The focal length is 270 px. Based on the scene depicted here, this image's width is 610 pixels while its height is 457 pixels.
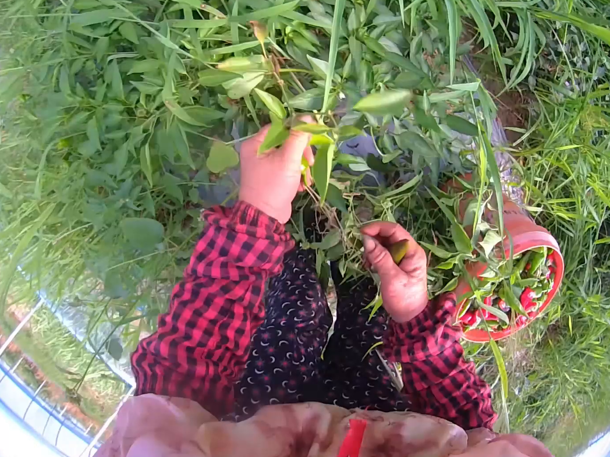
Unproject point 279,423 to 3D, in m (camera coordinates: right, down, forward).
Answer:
(-0.014, 0.157, 0.180)

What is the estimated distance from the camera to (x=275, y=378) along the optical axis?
37.1cm

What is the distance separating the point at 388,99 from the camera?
0.689 feet

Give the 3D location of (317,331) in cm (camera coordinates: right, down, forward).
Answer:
(2.6, 18.2, 46.3)

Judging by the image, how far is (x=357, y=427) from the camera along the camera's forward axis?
0.145 metres

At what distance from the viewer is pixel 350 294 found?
22.95 inches

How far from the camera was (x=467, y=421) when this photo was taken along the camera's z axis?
22.1cm

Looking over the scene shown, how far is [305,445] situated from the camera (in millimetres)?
178

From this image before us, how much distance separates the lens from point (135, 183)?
372 mm

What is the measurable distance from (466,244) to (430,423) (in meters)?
0.247

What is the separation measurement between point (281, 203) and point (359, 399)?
1.205ft

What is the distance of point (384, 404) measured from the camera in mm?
378

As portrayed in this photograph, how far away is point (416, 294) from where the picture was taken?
28.0cm

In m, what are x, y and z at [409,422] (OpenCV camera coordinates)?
(0.107, 0.182, 0.198)
